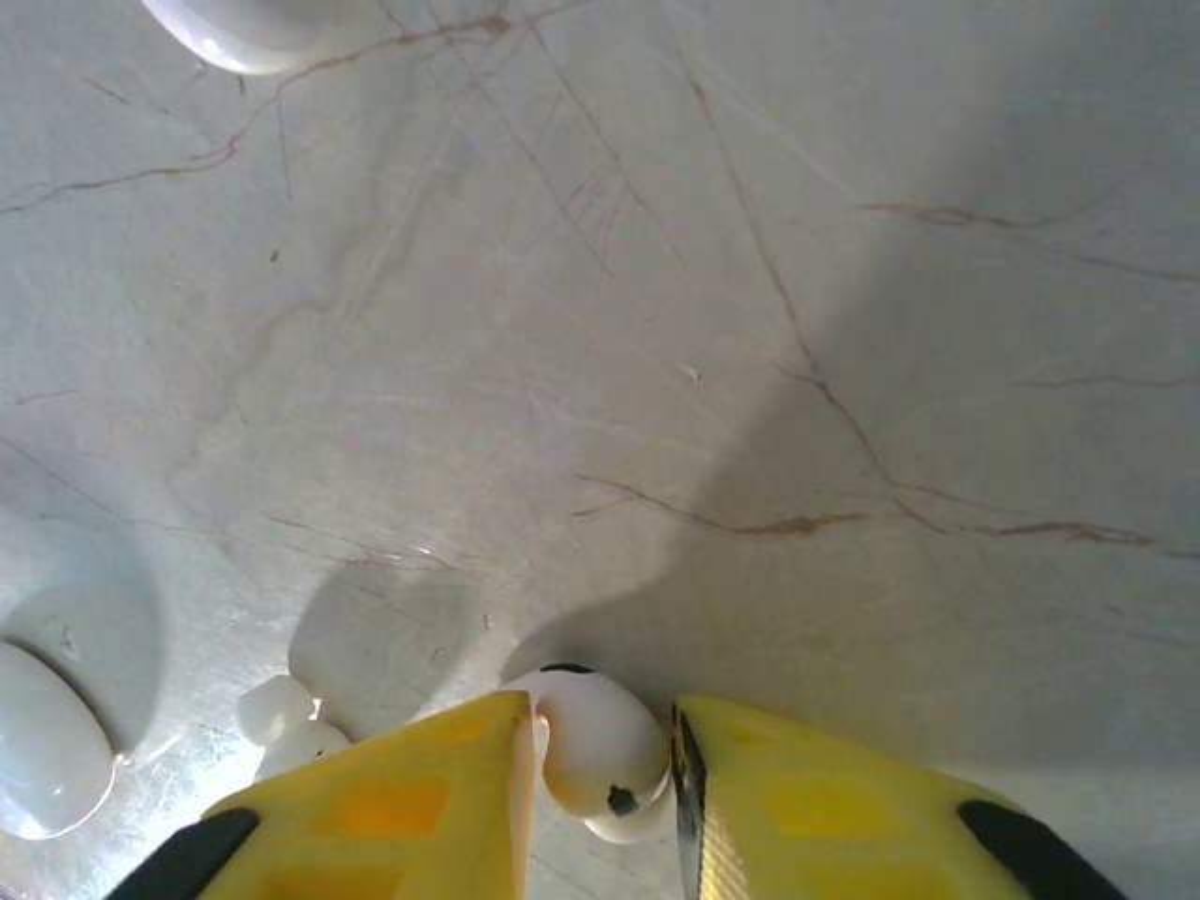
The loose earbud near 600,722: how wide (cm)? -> About 1.6 cm across.
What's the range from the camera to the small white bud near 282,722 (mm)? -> The small white bud near 282,722 sits about 120 mm away.
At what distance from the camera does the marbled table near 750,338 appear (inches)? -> Maybe 2.6 in.
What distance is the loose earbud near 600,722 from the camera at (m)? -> Around 0.089 m.
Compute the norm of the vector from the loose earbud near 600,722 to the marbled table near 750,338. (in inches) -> Close to 2.0 in.
